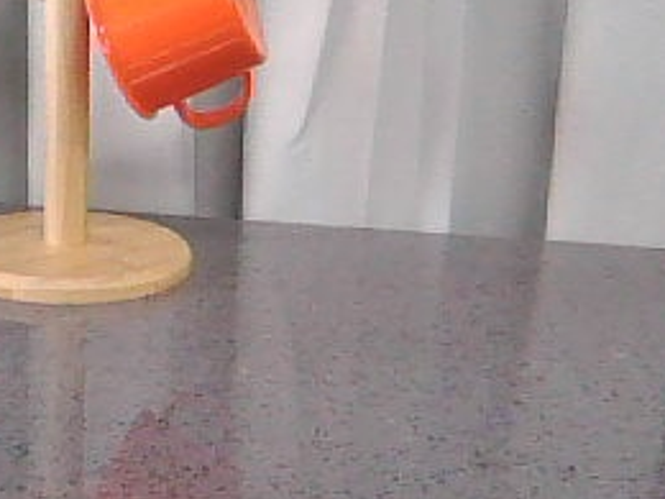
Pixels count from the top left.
Which object, the surface at (52, 372) or the surface at (31, 257), has more distance to the camera?
Answer: the surface at (31, 257)
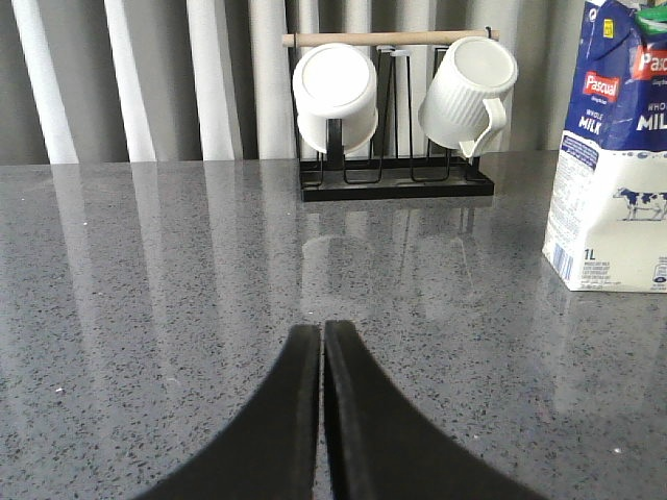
Which object, the surface at (639, 66) or the surface at (25, 215), has more distance to the camera?
Answer: the surface at (25, 215)
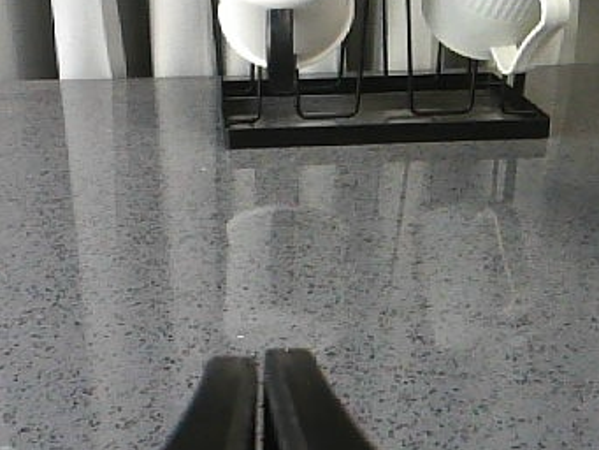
Which object, the surface at (230, 345) or the surface at (250, 225), has more distance to the camera?
Answer: the surface at (250, 225)
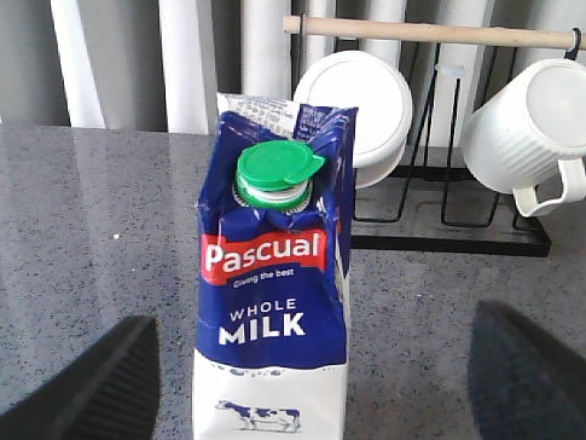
Which object, the surface at (35, 382) or the surface at (168, 165), has more distance to the camera?
Answer: the surface at (168, 165)
